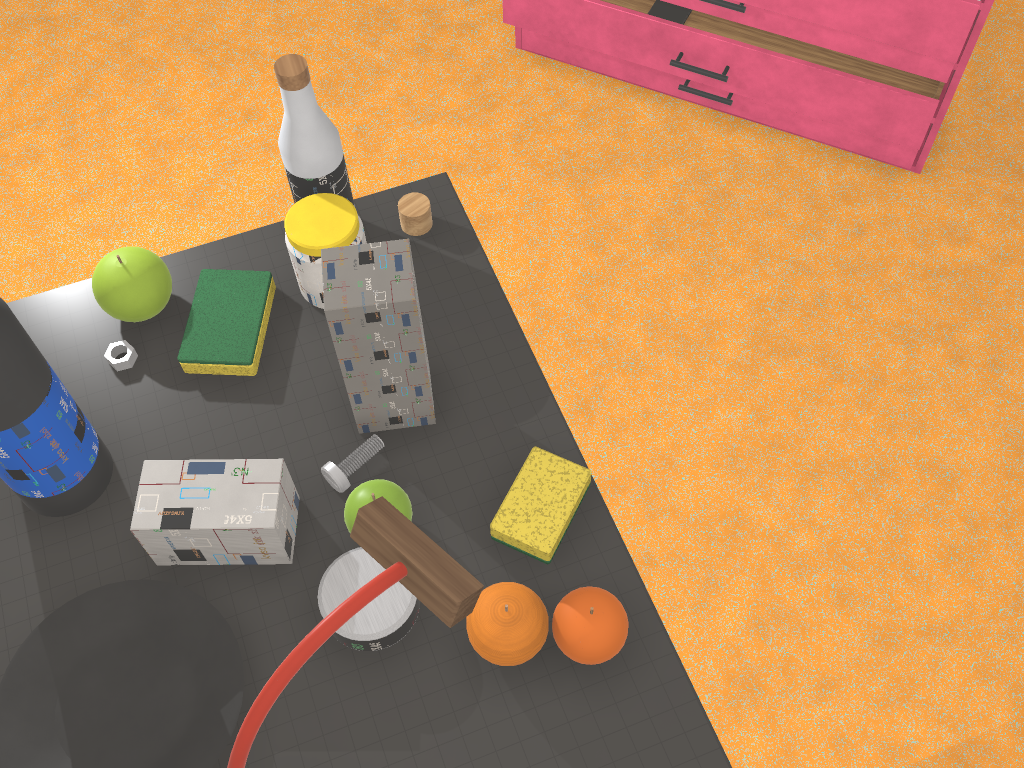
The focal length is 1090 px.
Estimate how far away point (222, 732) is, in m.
0.877
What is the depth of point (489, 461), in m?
1.024
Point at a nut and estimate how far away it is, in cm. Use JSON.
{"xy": [118, 350], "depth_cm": 109.3}
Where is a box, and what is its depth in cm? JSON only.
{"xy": [216, 512], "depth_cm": 91.5}
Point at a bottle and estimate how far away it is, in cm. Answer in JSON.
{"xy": [308, 136], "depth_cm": 102.9}
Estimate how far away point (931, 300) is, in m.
1.949
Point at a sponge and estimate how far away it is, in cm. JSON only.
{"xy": [227, 322], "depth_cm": 108.4}
